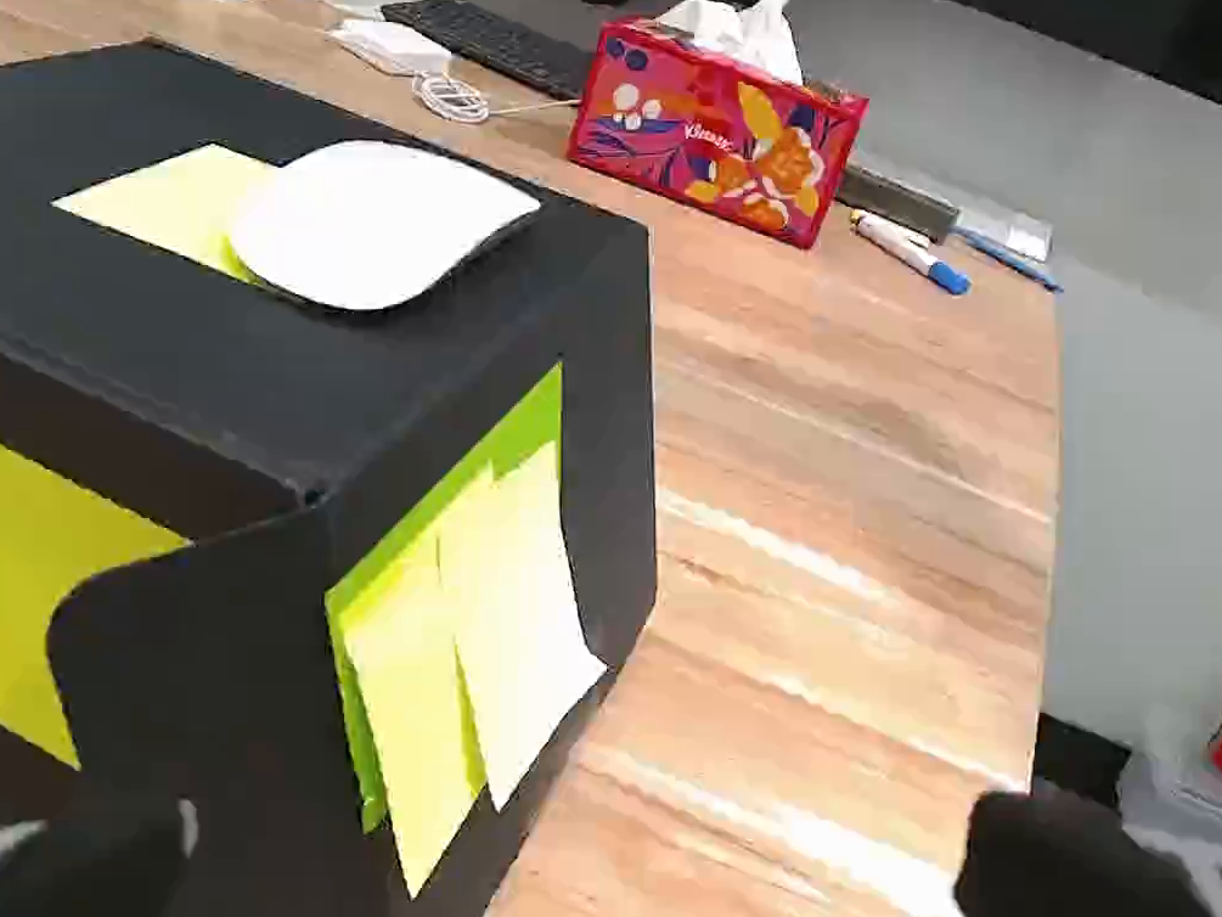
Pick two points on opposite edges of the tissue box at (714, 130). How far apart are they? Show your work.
Physical size ≈ 22.5 cm
Edges: (587, 85), (840, 175)
Size in the image = √((840 − 587)² + (175 − 85)²) = 269 px
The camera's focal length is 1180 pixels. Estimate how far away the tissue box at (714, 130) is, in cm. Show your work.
Distance = focal length × physical size ÷ size in the image = 1180 × 22.5 ÷ 269 = 98.7 cm
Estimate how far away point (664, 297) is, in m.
0.80
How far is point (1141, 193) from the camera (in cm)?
132.7
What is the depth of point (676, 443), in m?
0.63
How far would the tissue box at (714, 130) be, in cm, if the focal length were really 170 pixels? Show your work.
Distance = focal length × physical size ÷ size in the image = 170 × 22.5 ÷ 269 = 14.2 cm
